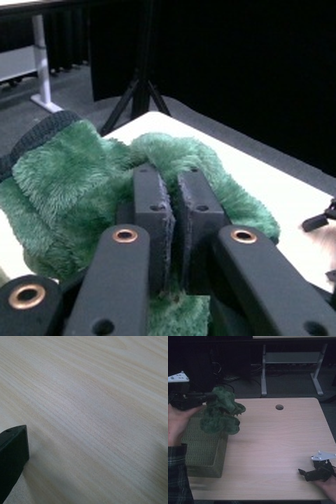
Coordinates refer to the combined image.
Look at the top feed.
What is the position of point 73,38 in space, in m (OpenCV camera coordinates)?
(-0.734, -1.005, 2.291)

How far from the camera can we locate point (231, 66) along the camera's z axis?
142.0 cm

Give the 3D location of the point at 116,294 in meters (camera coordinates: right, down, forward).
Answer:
(-0.009, 0.023, 0.054)

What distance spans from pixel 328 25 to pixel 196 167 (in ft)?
3.96

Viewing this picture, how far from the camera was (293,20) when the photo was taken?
3.790 ft

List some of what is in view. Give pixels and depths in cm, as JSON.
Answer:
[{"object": "green fleece", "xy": [73, 189], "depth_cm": 11.6}]

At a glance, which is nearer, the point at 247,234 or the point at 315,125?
the point at 247,234

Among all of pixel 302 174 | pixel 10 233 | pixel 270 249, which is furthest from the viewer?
pixel 302 174

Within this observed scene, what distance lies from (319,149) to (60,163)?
135.1 centimetres

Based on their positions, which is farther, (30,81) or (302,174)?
(30,81)

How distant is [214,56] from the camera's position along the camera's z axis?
146.0 centimetres

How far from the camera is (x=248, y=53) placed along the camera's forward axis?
1335mm

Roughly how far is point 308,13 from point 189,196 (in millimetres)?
1263

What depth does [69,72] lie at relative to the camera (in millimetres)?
2366

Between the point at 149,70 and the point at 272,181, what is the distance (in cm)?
125.4

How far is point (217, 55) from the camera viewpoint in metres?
1.45

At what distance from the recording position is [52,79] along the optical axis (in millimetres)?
2234

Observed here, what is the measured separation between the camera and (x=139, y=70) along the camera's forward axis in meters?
1.71
